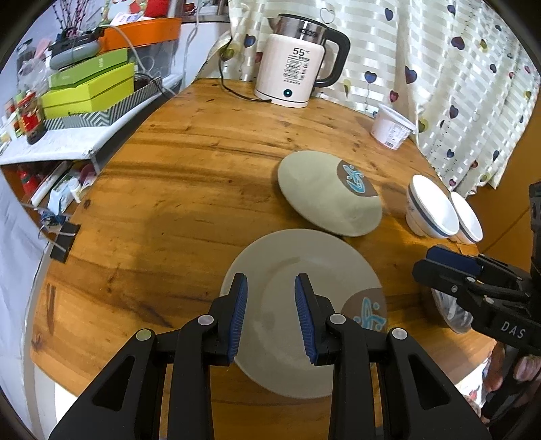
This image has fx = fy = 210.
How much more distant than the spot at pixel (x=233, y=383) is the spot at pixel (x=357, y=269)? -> The spot at pixel (x=357, y=269) is farther by 2.4 inches.
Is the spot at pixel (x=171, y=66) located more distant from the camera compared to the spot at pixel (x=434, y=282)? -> Yes.
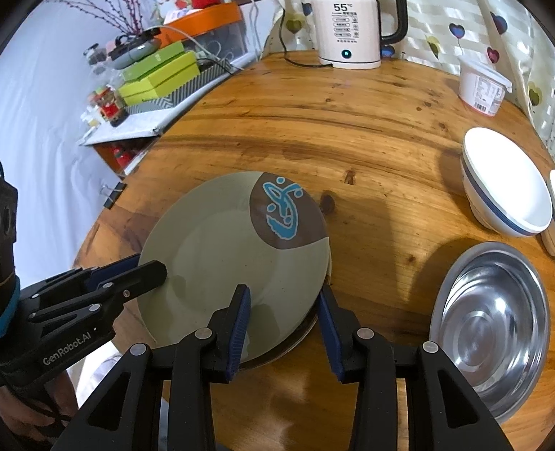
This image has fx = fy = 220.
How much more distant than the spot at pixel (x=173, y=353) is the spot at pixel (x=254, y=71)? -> The spot at pixel (x=254, y=71) is farther by 14.6 inches.
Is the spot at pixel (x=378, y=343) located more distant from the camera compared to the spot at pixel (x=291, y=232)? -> No.
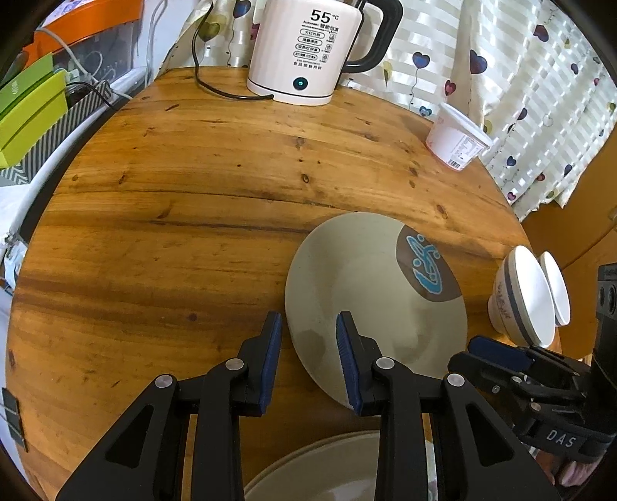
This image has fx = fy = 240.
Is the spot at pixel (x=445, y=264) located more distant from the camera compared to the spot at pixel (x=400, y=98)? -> No.
